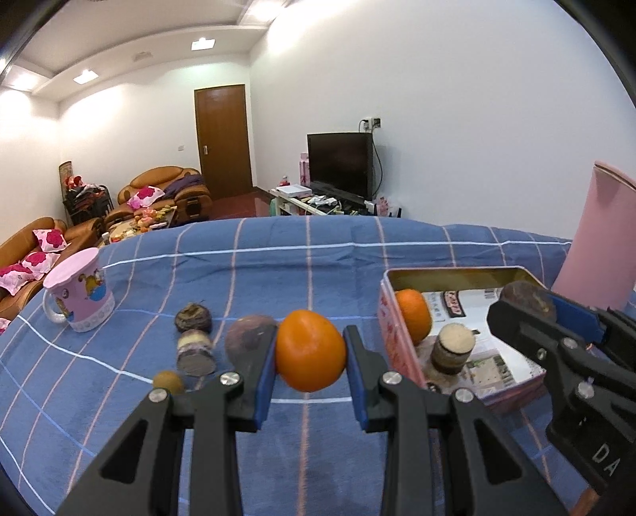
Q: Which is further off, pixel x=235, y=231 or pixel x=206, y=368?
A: Pixel x=235, y=231
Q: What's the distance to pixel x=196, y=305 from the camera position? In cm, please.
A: 22.9 cm
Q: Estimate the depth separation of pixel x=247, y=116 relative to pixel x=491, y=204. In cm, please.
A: 268.6 cm
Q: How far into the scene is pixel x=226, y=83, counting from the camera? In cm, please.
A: 309.0 cm
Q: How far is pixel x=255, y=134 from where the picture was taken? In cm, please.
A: 362.5 cm
